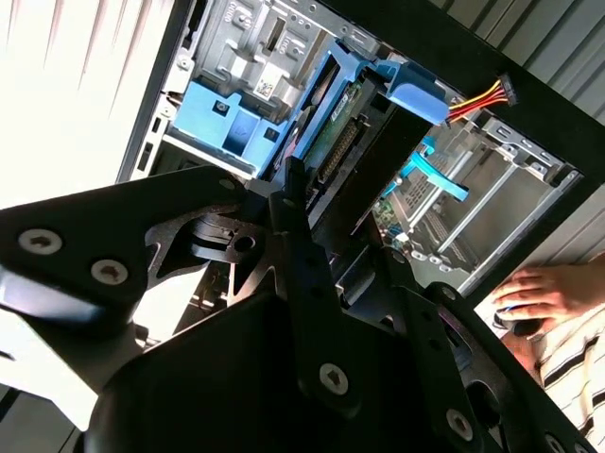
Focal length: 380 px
From the camera, how far is the point at (346, 384)? In inches, please. Leave out the unit. -> 2.7
Compute the depth of the point at (152, 144) in camera coordinates. In inches, please. Leave out the unit. -> 11.6
ok so the point at (158, 256) and the point at (490, 25), which one is further away from the camera in this shot -> point at (490, 25)
Camera-to-point at (137, 288) range? In inches, please. Leave out the unit. -> 2.8
